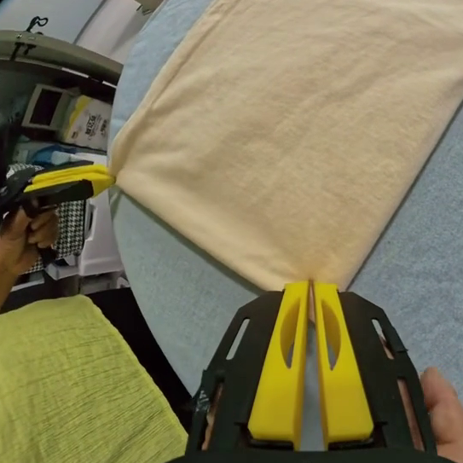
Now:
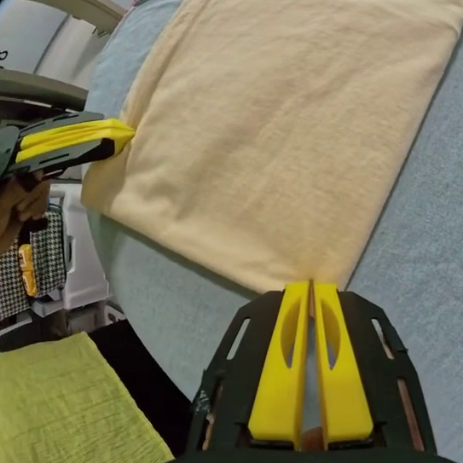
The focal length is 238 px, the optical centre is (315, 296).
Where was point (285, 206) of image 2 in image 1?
[293, 204]
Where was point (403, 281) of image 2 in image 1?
[403, 294]
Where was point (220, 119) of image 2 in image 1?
[240, 112]
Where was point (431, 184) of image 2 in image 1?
[444, 199]
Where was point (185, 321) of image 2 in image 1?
[186, 303]
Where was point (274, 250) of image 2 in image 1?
[277, 246]
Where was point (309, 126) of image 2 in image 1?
[327, 127]
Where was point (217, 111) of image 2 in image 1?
[238, 103]
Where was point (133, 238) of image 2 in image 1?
[147, 216]
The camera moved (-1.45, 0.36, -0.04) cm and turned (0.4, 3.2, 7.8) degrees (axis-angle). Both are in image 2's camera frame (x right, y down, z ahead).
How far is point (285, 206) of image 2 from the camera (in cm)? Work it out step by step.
Same point in image 1: (293, 204)
Lens distortion: small
With the camera's turn undone = (293, 204) rotated by (-0.4, -3.2, -7.8) degrees = (267, 210)
Disparity in x = 267 − 285 = -18 px
Pixels from centre = 267 − 315 = -48 px
Depth = (focal length × move right − pixels from centre × move ahead) ÷ disparity = (238 × (-1.45) − (-48) × (-0.04)) ÷ (-18) = (-345.1 − 1.92) ÷ (-18) = -347.02 ÷ (-18) = 19.3 cm
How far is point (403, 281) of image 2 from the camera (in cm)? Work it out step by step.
Same point in image 1: (403, 294)
Lens distortion: small
With the camera's turn undone = (403, 294) rotated by (-0.4, -3.2, -7.8) degrees = (387, 285)
Disparity in x = 387 − 403 = -16 px
Pixels from centre = 387 − 315 = 72 px
Depth = (focal length × move right − pixels from centre × move ahead) ÷ disparity = (238 × (-1.45) − 72 × (-0.04)) ÷ (-16) = (-345.1 − (-2.88)) ÷ (-16) = -342.22 ÷ (-16) = 21.4 cm
